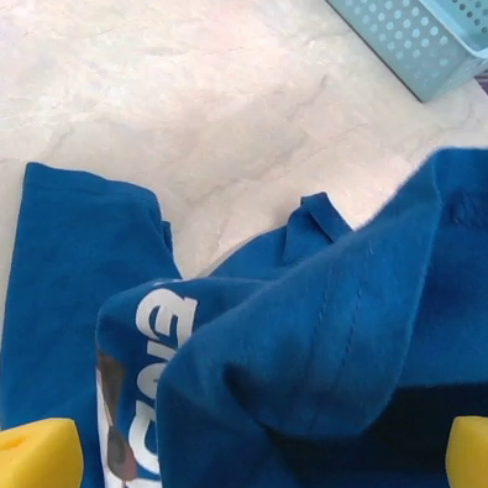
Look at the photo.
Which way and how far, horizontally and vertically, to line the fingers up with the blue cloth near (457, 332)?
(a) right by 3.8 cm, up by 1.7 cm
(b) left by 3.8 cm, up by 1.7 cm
(a) right by 3.8 cm, up by 1.7 cm
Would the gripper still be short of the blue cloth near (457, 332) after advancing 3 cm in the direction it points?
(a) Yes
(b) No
(b) No
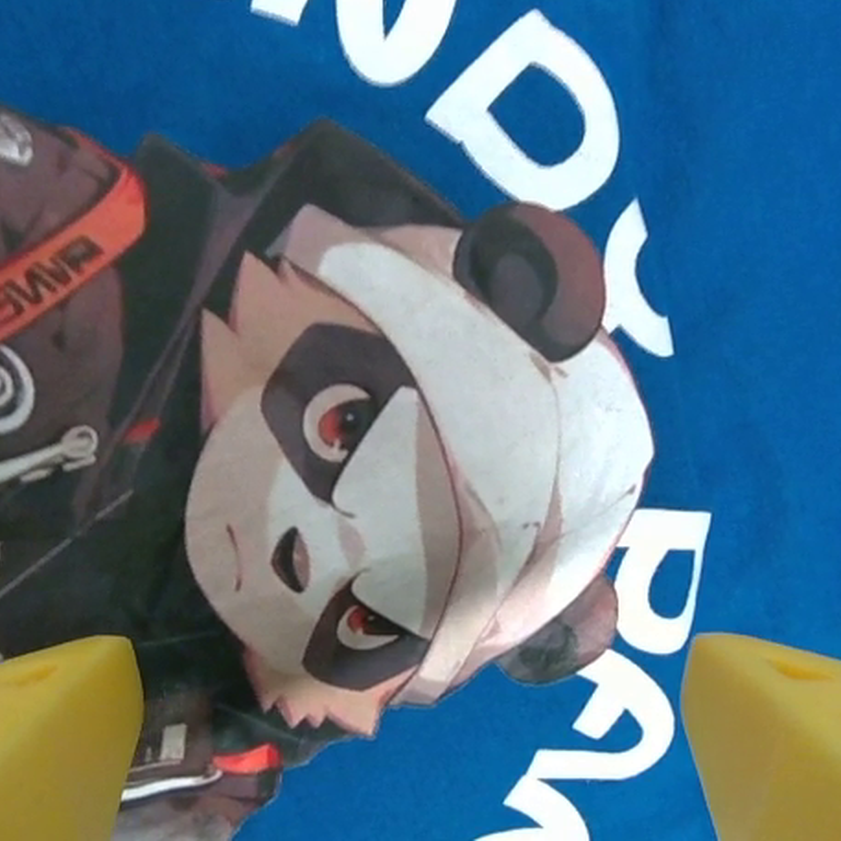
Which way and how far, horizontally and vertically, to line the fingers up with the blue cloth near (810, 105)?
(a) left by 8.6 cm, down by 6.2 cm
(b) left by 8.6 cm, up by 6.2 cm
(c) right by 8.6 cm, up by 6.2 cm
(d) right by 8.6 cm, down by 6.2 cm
(c) right by 8.6 cm, up by 6.2 cm
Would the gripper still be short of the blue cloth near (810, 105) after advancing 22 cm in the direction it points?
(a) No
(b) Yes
(a) No
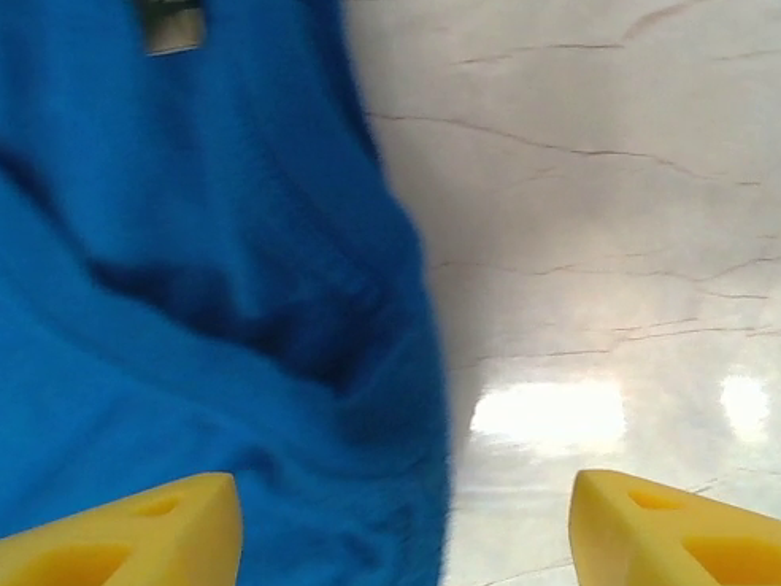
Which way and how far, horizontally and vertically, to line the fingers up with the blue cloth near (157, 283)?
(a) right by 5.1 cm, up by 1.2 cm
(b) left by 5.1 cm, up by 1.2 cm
(b) left by 5.1 cm, up by 1.2 cm
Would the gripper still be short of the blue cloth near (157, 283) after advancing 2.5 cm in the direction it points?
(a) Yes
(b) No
(a) Yes
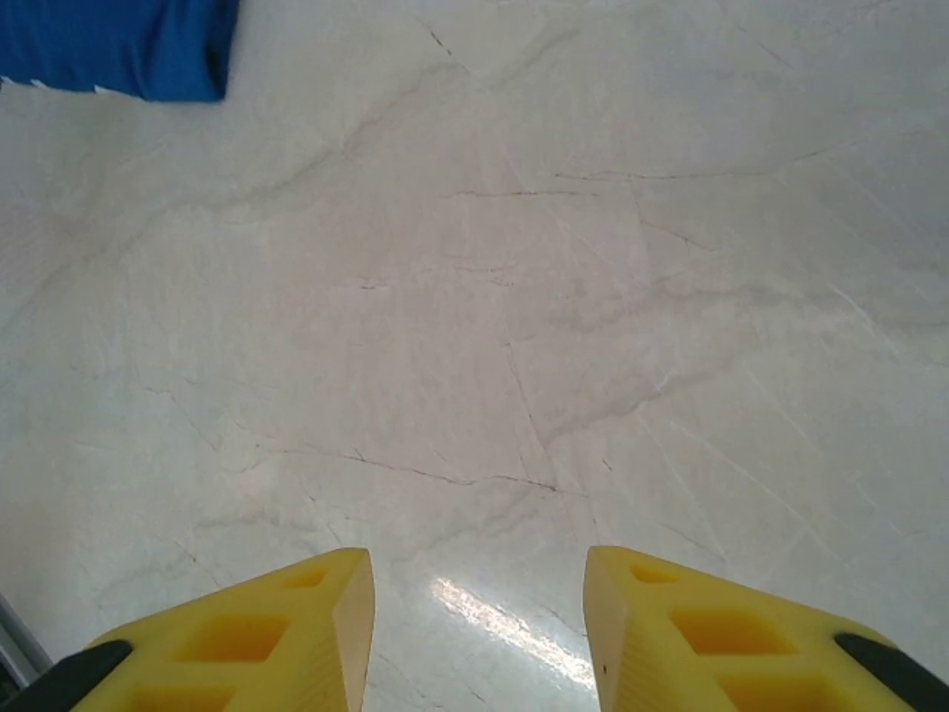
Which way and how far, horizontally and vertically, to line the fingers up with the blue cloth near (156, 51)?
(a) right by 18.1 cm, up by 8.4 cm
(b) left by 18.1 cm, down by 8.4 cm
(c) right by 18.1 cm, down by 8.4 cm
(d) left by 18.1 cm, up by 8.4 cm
(d) left by 18.1 cm, up by 8.4 cm
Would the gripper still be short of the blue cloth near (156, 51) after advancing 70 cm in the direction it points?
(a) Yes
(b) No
(b) No
